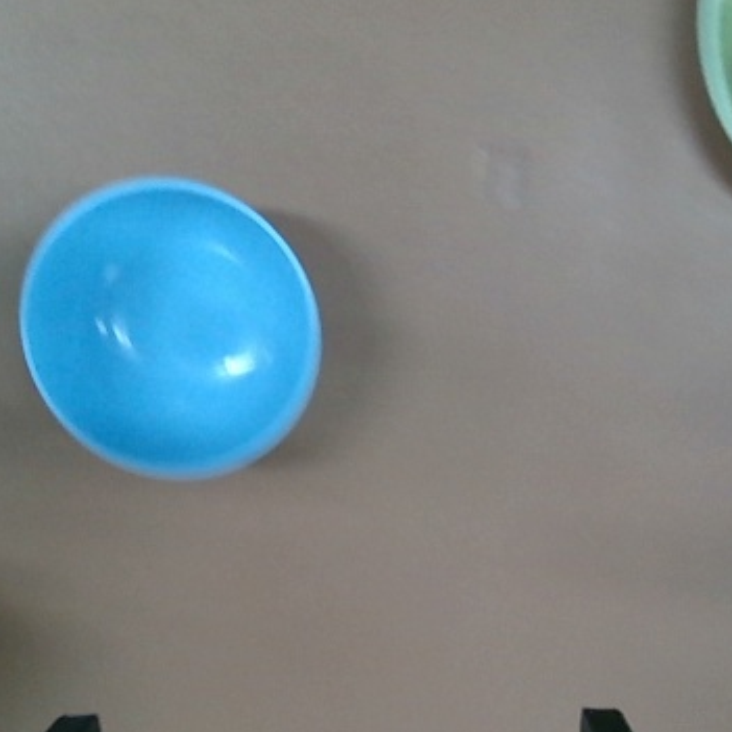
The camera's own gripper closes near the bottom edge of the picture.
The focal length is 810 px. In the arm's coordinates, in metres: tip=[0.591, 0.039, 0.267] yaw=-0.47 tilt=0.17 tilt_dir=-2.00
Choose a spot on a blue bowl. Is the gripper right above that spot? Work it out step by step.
Blue bowl: at (169, 320)
Spot straight below the gripper: (373, 406)
Gap right in the image: about -0.102 m
Gap up in the image: about 0.049 m
Image right, in the arm's axes = (cos(yaw), sin(yaw)) = (cos(-0.47), sin(-0.47)) = (0.892, -0.453)
Image up, in the arm's axes = (-sin(yaw), cos(yaw)) = (0.453, 0.892)
Move = gap right * image right + gap up * image up = -0.102 * (0.892, -0.453) + 0.049 * (0.453, 0.892) = (-0.069, 0.090) m
Target = tip + move = (0.591, 0.039) + (-0.069, 0.090) = (0.522, 0.129) m
Distance to move = sqrt((-0.069)^2 + 0.090^2) = 0.113 m
Lined up (within 0.02 m)? 0.113 >= 0.02, so no
